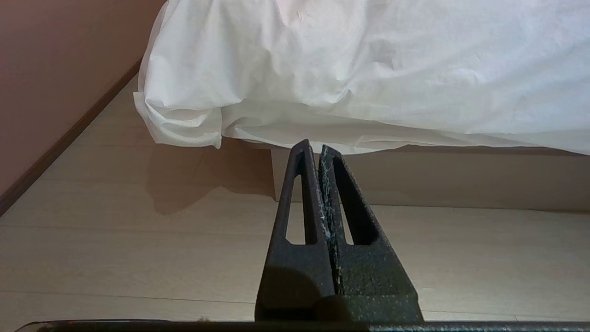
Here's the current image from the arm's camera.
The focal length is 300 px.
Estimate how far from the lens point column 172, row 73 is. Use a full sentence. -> Point column 172, row 73 appears at a camera distance of 48.3 cm.
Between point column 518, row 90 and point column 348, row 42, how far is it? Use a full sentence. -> The straight-line distance between point column 348, row 42 and point column 518, row 90 is 31.6 cm.
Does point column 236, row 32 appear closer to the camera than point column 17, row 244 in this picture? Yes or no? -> yes
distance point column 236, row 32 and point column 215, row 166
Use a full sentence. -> The distance separating point column 236, row 32 and point column 215, row 166 is roughly 64.9 cm.
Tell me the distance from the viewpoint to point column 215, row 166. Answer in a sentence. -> The distance between the camera and point column 215, row 166 comes out to 107.3 cm.
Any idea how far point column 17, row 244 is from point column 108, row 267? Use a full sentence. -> The actual distance between point column 17, row 244 and point column 108, row 267 is close to 30.5 cm.
